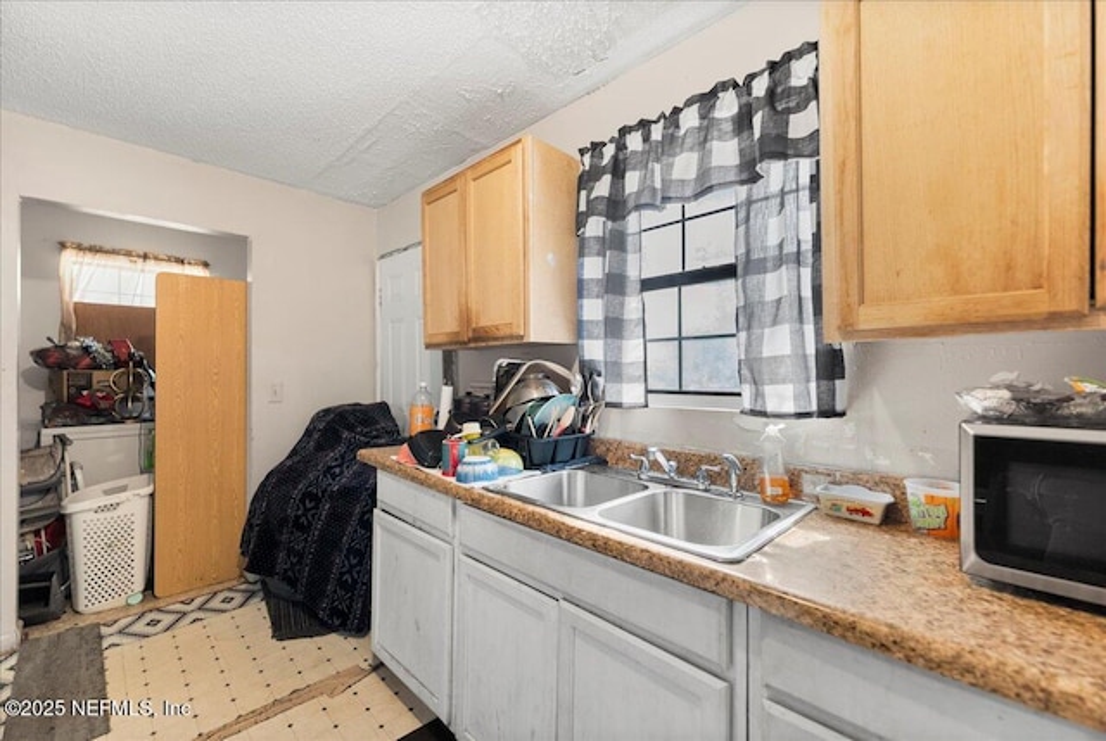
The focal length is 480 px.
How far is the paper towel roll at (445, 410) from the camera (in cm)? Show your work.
Endpoints: (449, 385), (441, 429)
Real size ≈ 22.4 cm
Size in the image = √((449 - 441)² + (429 - 385)²) = 45 px
Distance from the camera = focal length × real size / size in the image = 480 × 22.4 / 45 = 238.9 cm
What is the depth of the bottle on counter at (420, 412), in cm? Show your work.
Endpoints: (421, 382), (418, 433)
Real size ≈ 26.0 cm
Size in the image = √((421 - 418)² + (433 - 382)²) = 51 px
Distance from the camera = focal length × real size / size in the image = 480 × 26.0 / 51 = 244.7 cm
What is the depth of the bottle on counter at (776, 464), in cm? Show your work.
Endpoints: (769, 424), (778, 505)
Real size ≈ 23.0 cm
Size in the image = √((778 - 769)² + (505 - 424)²) = 81 px
Distance from the camera = focal length × real size / size in the image = 480 × 23.0 / 81 = 136.3 cm
